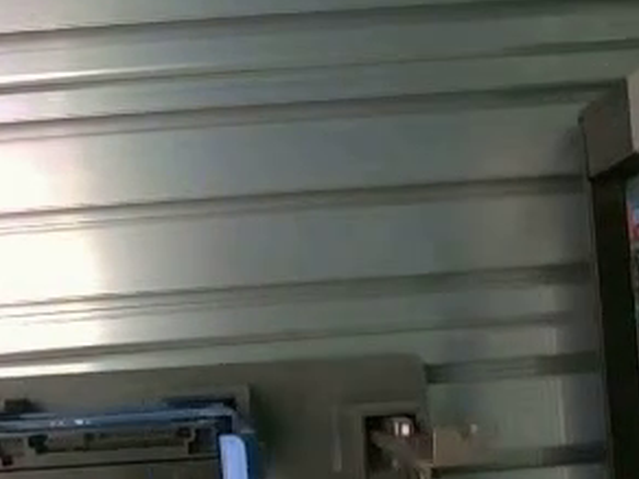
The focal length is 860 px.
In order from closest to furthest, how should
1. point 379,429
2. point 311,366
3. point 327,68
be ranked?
point 379,429
point 311,366
point 327,68

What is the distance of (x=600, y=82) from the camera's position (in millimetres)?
407

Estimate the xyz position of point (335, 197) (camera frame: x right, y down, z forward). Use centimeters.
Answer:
(0.6, -1.7, 38.6)

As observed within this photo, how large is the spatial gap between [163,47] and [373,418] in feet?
0.610

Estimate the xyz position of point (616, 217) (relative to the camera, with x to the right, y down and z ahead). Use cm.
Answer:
(12.2, -0.8, 37.8)

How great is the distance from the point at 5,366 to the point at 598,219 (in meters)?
0.259

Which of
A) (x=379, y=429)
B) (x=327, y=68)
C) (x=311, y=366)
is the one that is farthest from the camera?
(x=327, y=68)

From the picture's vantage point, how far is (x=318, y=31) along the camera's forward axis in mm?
396

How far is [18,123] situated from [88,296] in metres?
0.082

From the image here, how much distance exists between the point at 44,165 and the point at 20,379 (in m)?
0.094

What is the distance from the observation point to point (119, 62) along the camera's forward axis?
1.258 feet

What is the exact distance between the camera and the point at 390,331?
380mm

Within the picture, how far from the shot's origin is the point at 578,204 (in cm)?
39.8

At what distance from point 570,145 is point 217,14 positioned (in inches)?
6.50

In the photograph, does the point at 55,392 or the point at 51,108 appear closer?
the point at 55,392

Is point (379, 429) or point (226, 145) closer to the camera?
point (379, 429)

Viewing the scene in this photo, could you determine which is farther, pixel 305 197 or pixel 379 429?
pixel 305 197

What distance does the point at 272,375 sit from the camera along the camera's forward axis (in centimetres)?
36.3

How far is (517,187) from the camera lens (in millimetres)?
396

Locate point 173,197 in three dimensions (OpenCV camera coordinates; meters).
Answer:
(-0.064, -0.018, 0.376)

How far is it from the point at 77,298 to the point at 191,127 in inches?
3.53

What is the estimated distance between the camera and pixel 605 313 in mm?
372

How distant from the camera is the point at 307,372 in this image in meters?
0.365
